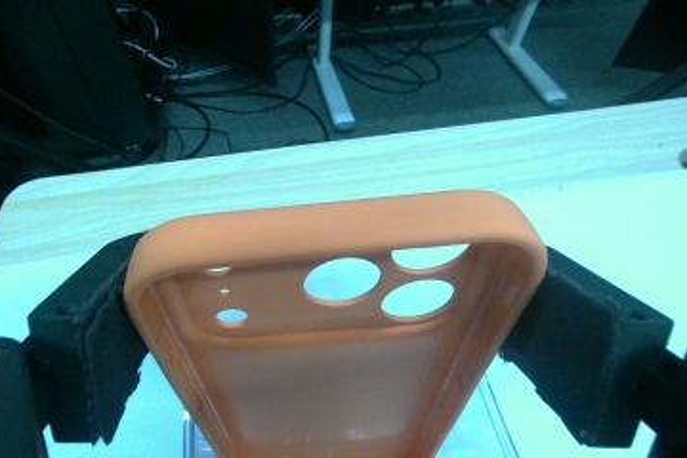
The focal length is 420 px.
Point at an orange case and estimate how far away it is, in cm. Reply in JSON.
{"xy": [310, 376], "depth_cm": 10.1}
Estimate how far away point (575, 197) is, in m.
0.280
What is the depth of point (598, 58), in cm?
155.2
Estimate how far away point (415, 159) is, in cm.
33.7
